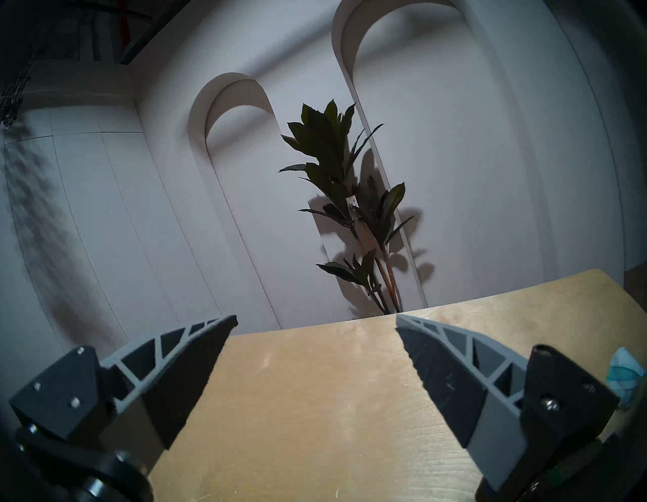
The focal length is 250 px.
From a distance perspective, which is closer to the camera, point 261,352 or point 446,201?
point 261,352

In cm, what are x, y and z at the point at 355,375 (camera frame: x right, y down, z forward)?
(6.8, 22.6, 42.5)

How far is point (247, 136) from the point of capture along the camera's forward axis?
1.83 metres

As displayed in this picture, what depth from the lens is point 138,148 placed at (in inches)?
73.45

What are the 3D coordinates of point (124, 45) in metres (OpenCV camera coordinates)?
(-2.311, -2.445, 2.201)

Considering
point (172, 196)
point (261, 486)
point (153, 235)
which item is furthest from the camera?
point (172, 196)

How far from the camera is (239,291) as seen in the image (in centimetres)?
206.7

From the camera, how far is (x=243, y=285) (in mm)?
2032

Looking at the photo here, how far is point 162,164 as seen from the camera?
1986 mm

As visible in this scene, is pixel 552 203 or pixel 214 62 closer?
pixel 552 203

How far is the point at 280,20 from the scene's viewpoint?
131.1cm

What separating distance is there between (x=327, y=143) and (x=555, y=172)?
3.885ft

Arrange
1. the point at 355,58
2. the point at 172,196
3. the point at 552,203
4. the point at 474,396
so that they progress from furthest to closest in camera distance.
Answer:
the point at 172,196 → the point at 355,58 → the point at 552,203 → the point at 474,396

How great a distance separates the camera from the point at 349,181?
1.44m

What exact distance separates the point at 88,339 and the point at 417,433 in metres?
1.85

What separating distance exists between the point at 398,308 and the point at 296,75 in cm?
153.3

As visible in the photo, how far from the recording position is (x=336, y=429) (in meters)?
0.33

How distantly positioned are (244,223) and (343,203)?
1100 mm

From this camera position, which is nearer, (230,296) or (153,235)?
(153,235)

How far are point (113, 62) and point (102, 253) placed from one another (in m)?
2.34

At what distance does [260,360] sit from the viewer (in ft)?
1.97

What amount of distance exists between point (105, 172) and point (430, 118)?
2.26 meters

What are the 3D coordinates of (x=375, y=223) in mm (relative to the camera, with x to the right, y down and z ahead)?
(323, -144, 1349)
